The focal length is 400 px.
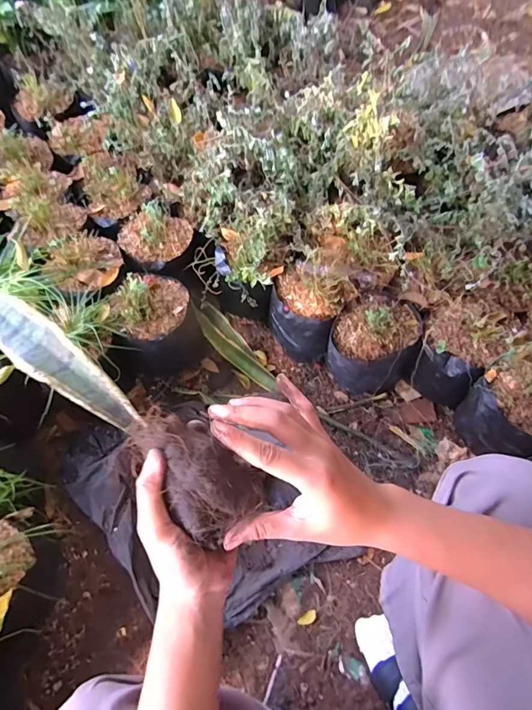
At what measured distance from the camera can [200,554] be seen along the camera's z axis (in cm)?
28.2

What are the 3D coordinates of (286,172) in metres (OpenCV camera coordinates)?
(0.039, -0.343, 0.763)

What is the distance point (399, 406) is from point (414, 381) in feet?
0.19

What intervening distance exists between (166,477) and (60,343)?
151 mm

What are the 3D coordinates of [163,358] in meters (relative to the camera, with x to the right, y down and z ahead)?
(-0.216, 0.008, 0.854)

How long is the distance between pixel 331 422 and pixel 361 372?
0.418ft

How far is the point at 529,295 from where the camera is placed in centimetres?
71.8

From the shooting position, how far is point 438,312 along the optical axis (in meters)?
0.72

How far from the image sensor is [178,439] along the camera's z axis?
0.953 ft

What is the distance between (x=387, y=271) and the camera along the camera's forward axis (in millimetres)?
791

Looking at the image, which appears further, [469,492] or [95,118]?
[95,118]

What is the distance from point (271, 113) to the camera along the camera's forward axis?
844 mm

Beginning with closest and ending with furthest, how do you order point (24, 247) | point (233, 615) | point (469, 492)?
point (469, 492)
point (233, 615)
point (24, 247)

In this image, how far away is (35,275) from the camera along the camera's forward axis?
73.8cm

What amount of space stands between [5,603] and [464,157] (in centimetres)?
103.7

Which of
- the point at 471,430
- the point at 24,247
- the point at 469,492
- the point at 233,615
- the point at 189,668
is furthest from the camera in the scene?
the point at 24,247

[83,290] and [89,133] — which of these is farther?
[89,133]

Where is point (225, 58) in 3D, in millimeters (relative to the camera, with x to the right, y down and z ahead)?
(-100, -730, 997)

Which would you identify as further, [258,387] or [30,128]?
[30,128]

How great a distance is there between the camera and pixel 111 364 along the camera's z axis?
2.288 feet

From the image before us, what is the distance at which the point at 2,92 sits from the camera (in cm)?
111.5

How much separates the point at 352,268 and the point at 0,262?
660 mm

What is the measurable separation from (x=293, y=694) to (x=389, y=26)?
6.260 ft
